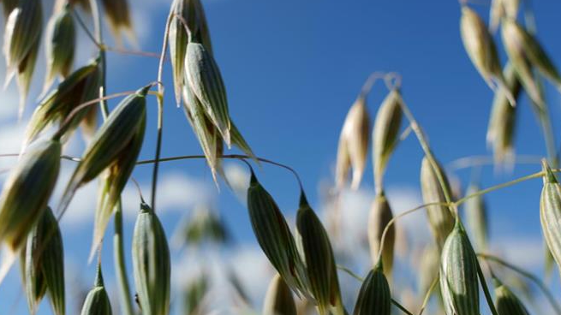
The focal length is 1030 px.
- Is the point at (198, 82) nearer to the point the photo was taken from than the point at (381, 213)? Reply YES or NO.
- YES
- What is the Euclidean distance between the point at (381, 213) and the oat spikelet at pixel (353, 144)? Answer in centimetres.
- It's about 3.0 cm.
- camera to the oat spikelet at pixel (353, 144) distance pls
Answer in centimetres.
- Roughly 21.8 cm.
